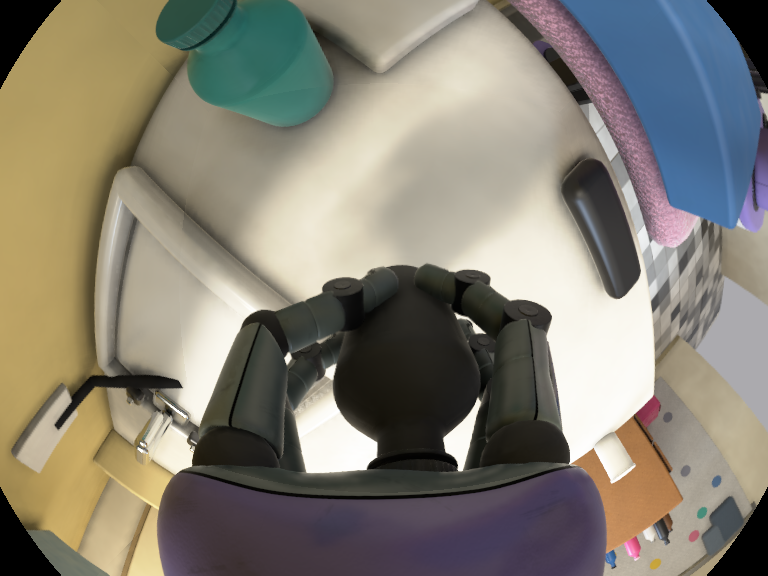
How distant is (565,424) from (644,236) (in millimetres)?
1634

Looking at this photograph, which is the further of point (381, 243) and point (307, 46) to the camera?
point (381, 243)

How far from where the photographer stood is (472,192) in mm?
199

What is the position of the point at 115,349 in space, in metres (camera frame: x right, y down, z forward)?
(-0.478, 0.109, 0.277)

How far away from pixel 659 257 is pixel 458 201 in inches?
85.37

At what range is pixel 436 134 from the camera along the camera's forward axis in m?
0.179

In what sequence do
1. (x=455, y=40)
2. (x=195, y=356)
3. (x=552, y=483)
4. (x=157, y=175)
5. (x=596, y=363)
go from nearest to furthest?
1. (x=552, y=483)
2. (x=455, y=40)
3. (x=157, y=175)
4. (x=195, y=356)
5. (x=596, y=363)

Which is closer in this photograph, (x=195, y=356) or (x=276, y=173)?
(x=276, y=173)

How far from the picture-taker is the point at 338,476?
0.033 m

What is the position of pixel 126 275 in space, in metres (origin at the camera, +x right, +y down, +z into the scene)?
(-0.324, -0.016, 0.213)

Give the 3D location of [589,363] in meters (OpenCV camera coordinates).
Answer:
(0.311, 0.114, 0.297)

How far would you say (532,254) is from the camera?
0.223 metres

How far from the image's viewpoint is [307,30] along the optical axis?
7.8 centimetres

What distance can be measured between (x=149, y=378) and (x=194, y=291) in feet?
0.752

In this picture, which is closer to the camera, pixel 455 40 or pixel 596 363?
pixel 455 40

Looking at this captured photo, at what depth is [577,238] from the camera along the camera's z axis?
0.216 meters

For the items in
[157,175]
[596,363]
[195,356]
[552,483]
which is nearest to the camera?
[552,483]

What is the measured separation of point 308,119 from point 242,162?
6.9 cm

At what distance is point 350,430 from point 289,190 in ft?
1.035

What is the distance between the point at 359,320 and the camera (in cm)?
10.1

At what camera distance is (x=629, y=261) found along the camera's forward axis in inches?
7.45

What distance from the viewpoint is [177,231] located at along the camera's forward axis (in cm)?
17.5

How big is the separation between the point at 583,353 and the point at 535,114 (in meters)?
0.312
